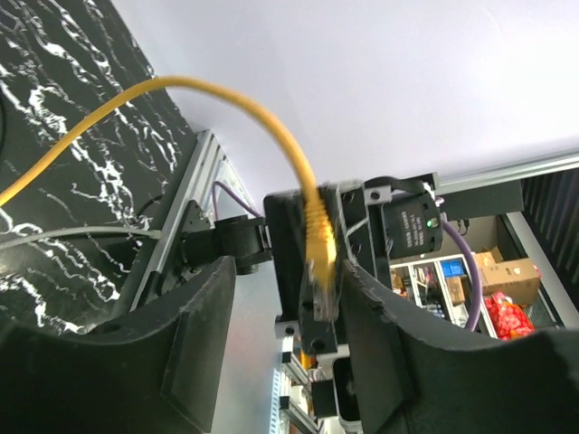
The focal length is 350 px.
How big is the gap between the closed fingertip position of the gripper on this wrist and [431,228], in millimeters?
176

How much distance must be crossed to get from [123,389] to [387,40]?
685 millimetres

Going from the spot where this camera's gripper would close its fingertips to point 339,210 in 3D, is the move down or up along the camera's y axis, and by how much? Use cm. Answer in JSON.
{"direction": "up", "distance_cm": 2.3}

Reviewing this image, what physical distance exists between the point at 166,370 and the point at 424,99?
737 mm

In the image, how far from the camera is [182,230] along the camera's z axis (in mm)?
576

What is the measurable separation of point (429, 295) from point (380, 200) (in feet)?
13.55

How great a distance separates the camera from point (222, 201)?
2.499ft

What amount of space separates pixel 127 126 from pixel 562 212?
4.57 m

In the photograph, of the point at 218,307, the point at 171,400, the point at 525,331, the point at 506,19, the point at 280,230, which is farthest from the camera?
the point at 525,331

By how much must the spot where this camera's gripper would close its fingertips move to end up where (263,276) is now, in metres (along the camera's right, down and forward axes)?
(-0.067, 0.123, 0.749)

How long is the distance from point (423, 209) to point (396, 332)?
22.9 centimetres

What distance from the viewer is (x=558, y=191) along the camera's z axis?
383.2 centimetres

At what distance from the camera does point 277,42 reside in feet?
2.06

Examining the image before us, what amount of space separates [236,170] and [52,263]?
0.54 meters

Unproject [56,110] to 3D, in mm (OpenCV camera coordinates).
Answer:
(-268, -125, 399)

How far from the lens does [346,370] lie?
23.4 cm

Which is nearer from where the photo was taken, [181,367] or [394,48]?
[181,367]

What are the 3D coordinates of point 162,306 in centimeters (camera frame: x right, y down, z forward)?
(-3.3, 2.2, 8.9)

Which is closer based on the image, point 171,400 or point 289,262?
point 171,400

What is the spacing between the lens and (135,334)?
67 millimetres

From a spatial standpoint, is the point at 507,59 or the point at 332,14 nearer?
the point at 332,14

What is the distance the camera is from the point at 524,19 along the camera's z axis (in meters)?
0.58

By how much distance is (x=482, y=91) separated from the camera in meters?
0.68

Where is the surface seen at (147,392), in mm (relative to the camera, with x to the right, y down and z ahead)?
(-25, 30, 61)

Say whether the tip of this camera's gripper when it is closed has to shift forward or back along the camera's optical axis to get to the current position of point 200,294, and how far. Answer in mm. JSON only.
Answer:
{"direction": "back", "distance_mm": 51}

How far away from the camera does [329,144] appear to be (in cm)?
77.8

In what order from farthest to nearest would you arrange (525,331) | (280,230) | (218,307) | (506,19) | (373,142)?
(525,331) > (373,142) > (506,19) > (280,230) > (218,307)
